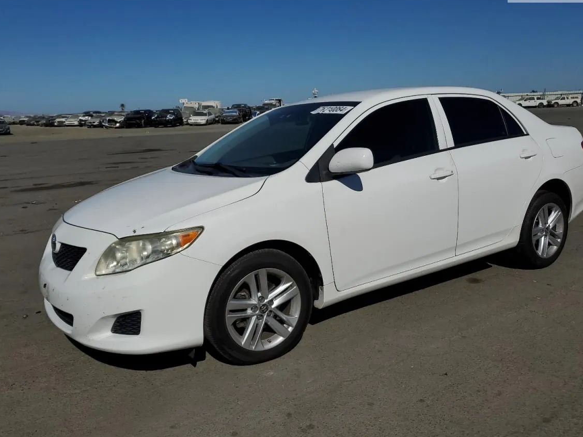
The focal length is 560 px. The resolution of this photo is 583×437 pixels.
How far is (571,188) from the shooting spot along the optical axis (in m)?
5.26

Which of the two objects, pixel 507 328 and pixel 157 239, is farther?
pixel 507 328

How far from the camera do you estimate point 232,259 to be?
3379mm

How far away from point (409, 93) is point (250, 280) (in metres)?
2.08

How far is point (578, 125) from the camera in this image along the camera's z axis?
977 inches

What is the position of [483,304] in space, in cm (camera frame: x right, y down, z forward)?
(154, 69, 446)

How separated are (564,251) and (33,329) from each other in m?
5.14

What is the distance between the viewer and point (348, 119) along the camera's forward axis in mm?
4038

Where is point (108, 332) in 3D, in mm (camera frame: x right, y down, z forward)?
(-1064, 664, 3260)

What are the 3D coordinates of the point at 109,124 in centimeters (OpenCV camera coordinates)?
(-1833, -948, 5672)

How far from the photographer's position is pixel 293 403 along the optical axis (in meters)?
3.13

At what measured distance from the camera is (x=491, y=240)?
15.5ft

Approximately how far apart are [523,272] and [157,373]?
3.48 meters

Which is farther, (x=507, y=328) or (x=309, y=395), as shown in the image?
(x=507, y=328)

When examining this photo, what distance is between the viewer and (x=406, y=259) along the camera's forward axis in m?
4.14

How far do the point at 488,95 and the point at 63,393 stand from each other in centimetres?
412

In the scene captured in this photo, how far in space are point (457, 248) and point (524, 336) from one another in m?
0.89

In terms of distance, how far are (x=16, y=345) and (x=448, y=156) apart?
3511mm

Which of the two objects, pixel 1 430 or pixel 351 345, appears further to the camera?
pixel 351 345

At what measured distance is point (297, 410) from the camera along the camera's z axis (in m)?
3.06

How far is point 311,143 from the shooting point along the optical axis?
3.98m
